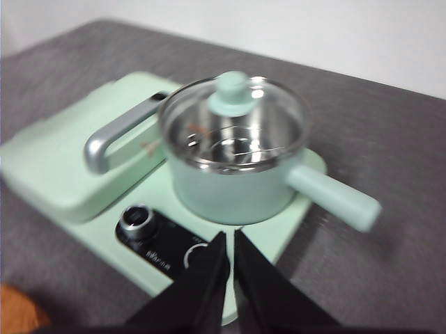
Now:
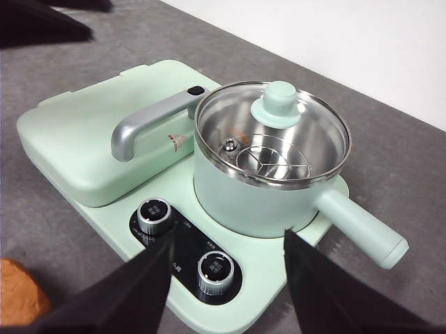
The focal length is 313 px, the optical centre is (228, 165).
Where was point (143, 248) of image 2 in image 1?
[133, 253]
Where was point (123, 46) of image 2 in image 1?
[92, 68]
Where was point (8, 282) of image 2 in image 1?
[6, 306]
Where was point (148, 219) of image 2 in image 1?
[131, 225]
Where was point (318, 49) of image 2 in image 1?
[280, 37]
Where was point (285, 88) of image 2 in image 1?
[235, 77]
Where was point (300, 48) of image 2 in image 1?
[264, 39]
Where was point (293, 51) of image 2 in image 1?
[258, 43]
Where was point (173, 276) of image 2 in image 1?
[163, 274]
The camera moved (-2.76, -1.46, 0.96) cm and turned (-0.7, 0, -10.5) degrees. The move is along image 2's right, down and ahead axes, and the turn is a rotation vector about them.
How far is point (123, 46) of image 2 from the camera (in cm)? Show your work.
Match in image 1: (92, 68)
Lens distortion: small
With the camera's turn undone = (92, 68) rotated by (0.7, 0, 10.5) degrees = (112, 41)
Disparity in x = 112 - 123 = -11 px
Pixels from centre = 112 - 228 = -116 px
Depth = (focal length · move right - pixels from centre · move ahead) / disparity = (313 · (-2.76) - (-116) · 0.96) / (-11) = (-863.88 - (-111.36)) / (-11) = -752.52 / (-11) = 68.4 cm
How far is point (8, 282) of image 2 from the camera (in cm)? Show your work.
Match in image 1: (6, 306)
Lens distortion: small
With the camera's turn undone = (6, 306) rotated by (0.7, 0, 10.5) degrees = (-15, 259)
Disparity in x = -15 - 8 = -23 px
Pixels from centre = -15 - 228 = -243 px
Depth = (focal length · move right - pixels from centre · move ahead) / disparity = (313 · (-2.76) - (-243) · 0.96) / (-23) = (-863.88 - (-233.28)) / (-23) = -630.6 / (-23) = 27.4 cm
